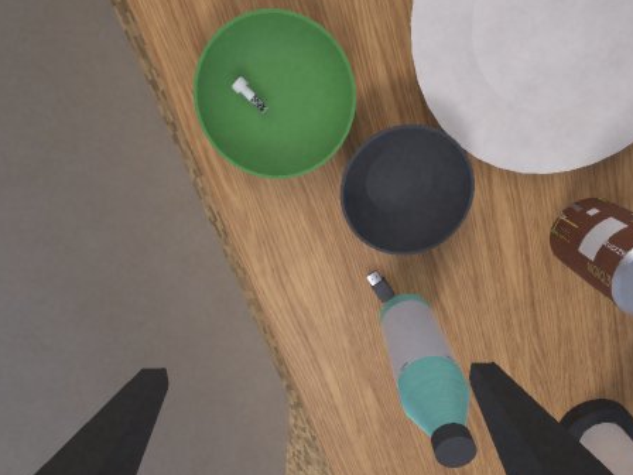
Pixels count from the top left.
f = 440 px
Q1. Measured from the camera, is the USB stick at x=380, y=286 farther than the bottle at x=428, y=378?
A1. yes

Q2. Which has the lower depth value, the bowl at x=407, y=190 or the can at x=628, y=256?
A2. the can

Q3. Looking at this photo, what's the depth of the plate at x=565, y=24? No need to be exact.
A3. 0.38 m

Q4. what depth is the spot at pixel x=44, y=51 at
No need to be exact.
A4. 0.84 m

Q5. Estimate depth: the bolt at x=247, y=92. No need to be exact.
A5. 0.38 m

